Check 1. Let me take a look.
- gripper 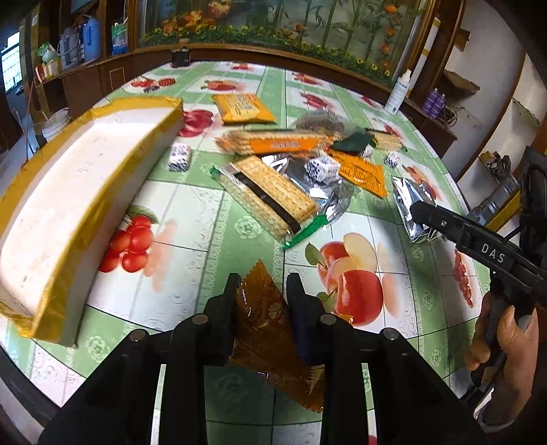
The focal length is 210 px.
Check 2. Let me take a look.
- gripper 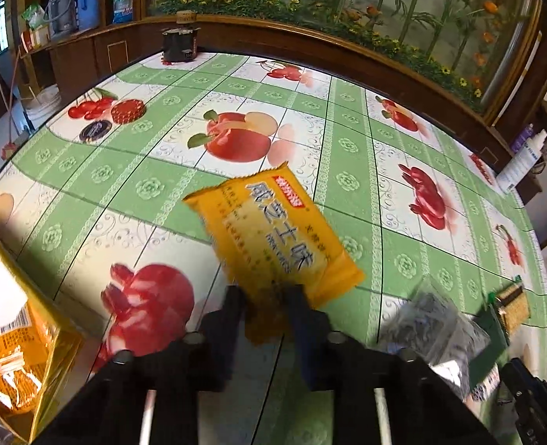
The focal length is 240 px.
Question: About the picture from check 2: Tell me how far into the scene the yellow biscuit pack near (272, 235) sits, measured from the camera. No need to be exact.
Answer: 0.14 metres

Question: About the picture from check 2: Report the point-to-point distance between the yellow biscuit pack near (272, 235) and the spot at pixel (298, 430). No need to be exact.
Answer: 0.11 metres

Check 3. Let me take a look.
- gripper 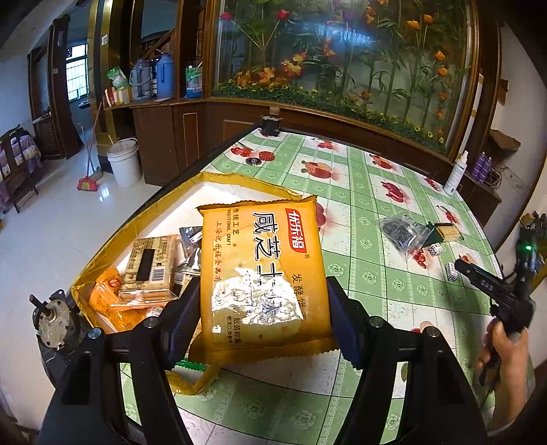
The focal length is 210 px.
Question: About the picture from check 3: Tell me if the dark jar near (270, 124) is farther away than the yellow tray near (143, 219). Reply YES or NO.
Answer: YES

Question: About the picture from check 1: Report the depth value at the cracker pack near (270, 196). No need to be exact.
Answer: 0.18 metres

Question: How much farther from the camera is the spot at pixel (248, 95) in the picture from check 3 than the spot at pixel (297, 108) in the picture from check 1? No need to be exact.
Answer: 0.85 metres

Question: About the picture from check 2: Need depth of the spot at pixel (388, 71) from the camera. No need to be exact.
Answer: 0.79 metres

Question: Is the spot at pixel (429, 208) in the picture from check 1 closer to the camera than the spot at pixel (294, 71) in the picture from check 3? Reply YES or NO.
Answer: YES

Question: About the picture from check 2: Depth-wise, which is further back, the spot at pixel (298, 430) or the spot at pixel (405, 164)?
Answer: the spot at pixel (405, 164)

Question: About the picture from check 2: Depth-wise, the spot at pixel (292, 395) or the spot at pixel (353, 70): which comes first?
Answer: the spot at pixel (292, 395)

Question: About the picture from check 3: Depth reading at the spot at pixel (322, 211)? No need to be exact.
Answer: 0.36 metres

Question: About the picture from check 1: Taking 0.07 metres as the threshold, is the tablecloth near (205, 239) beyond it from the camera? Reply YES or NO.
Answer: YES

